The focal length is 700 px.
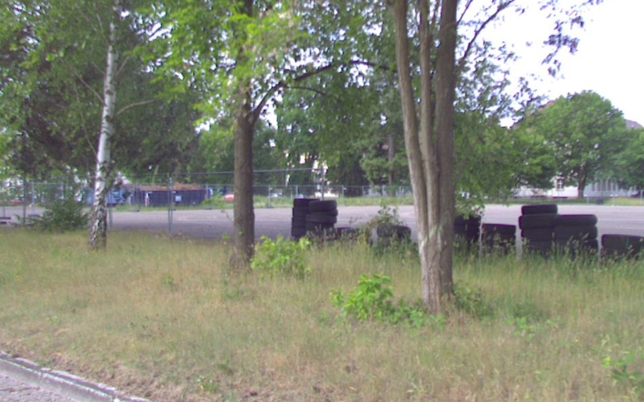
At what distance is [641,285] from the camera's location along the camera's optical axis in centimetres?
870

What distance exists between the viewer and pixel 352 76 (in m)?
9.45

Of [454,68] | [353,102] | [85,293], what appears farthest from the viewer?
[353,102]

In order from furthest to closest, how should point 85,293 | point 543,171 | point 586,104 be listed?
point 543,171 > point 85,293 > point 586,104

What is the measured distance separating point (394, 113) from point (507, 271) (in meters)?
2.99

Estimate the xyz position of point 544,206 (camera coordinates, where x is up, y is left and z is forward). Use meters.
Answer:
(-0.08, -3.63, 11.58)

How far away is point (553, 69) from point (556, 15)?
5.01 ft

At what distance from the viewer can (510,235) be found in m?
11.6

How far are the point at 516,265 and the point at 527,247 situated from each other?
716 millimetres

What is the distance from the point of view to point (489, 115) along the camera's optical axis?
775 centimetres

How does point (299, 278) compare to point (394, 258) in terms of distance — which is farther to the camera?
point (394, 258)

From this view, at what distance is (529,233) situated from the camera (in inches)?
456

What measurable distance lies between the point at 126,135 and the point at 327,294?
27.1ft

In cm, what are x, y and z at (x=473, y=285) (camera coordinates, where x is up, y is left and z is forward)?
(-85, -155, 731)

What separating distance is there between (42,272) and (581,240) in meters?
8.29

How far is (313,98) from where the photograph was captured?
31.7 feet

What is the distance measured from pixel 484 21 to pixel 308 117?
10.6ft

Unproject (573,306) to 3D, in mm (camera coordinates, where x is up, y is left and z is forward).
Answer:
(-1098, -2687, 7661)

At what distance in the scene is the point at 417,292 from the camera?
296 inches

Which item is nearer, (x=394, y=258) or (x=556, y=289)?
(x=556, y=289)

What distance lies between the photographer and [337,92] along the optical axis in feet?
32.2

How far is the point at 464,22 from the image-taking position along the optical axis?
283 inches

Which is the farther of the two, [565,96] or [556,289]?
[556,289]
